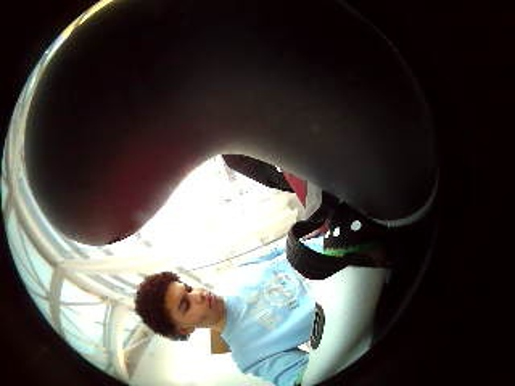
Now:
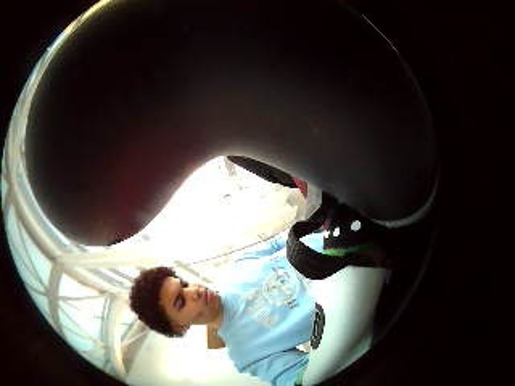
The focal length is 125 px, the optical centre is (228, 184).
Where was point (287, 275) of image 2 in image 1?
[287, 278]
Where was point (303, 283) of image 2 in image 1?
[303, 285]
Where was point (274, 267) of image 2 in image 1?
[275, 271]
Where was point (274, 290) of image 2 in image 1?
[274, 292]
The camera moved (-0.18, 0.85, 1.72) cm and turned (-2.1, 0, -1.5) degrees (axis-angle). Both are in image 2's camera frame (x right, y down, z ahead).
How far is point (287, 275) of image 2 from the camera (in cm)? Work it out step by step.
Same point in image 1: (287, 278)
Lens distortion: too large to triangulate
Estimated depth: about 31.6 cm
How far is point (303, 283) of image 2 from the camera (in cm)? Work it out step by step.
Same point in image 1: (303, 285)
Lens distortion: too large to triangulate
Estimated depth: about 26.3 cm
